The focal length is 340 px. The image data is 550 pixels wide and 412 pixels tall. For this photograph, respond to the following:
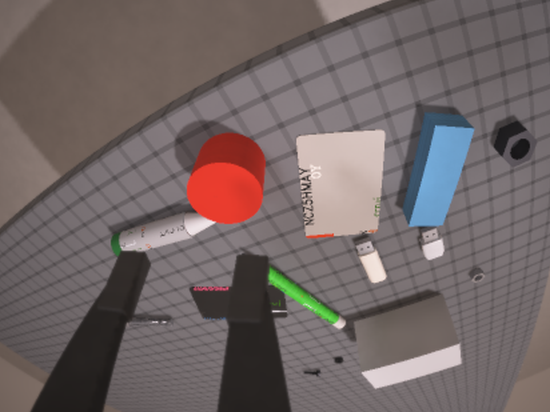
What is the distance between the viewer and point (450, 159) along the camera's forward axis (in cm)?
18.7

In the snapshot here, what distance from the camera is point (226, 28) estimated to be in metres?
0.954

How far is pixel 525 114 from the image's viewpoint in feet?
0.591

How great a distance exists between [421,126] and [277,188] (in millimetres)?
101

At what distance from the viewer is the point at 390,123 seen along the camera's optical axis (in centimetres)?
19.3

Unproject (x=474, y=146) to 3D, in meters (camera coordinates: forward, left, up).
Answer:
(0.199, -0.131, 0.041)

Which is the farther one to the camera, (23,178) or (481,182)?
(23,178)

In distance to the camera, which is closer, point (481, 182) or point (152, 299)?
point (481, 182)

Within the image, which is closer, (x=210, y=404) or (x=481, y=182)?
(x=481, y=182)

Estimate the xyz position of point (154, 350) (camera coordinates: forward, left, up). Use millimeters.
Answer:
(389, 154, -179)

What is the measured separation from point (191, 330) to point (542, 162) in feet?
1.205

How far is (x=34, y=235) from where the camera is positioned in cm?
26.4

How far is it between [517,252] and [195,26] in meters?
1.024

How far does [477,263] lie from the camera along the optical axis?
0.275 metres

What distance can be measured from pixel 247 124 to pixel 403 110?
92 millimetres

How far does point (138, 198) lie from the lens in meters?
0.234

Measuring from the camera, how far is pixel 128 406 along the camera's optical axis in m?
0.582

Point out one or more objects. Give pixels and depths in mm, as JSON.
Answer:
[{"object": "plug", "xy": [370, 260], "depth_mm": 259}, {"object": "cylinder", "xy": [227, 179], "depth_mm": 182}, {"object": "marker", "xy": [160, 232], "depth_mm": 232}, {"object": "USB stick", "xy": [431, 243], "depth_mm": 245}, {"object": "block", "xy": [437, 168], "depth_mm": 191}, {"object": "nut", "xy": [519, 150], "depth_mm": 191}]
